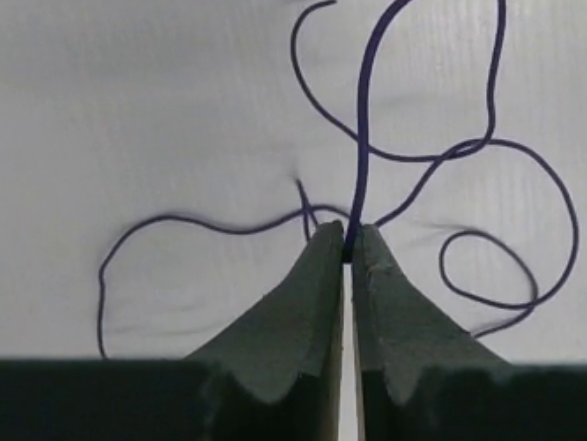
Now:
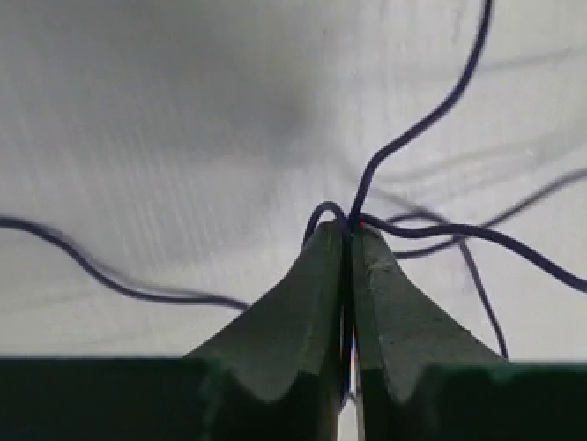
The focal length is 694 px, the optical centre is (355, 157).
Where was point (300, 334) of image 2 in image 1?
on the gripper
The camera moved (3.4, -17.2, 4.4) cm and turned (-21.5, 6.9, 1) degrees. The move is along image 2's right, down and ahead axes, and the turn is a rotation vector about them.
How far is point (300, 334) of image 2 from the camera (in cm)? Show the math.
Match in image 1: it moves with the camera, so can't triangulate
Estimated depth ≈ 8.6 cm
